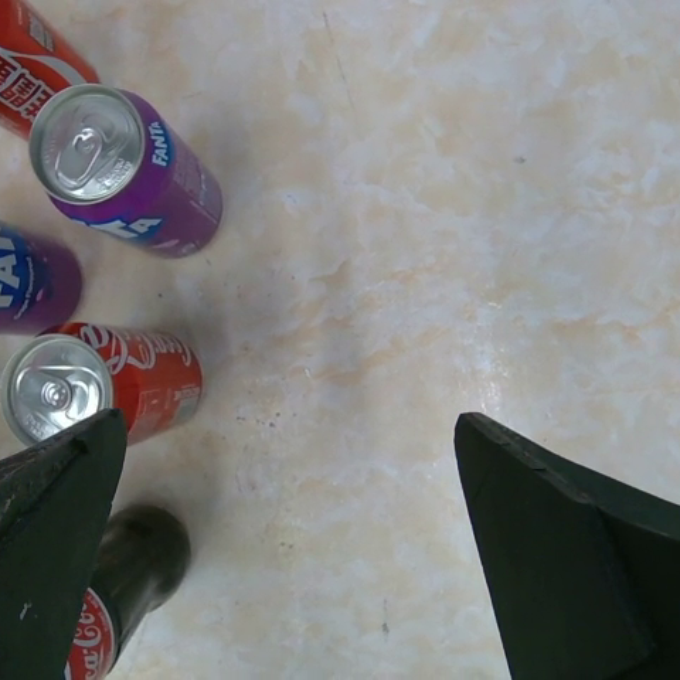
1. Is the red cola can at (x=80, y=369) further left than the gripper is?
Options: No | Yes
Yes
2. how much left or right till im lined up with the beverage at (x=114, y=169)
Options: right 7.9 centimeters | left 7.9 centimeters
left 7.9 centimeters
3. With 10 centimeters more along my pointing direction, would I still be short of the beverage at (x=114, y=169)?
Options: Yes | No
Yes
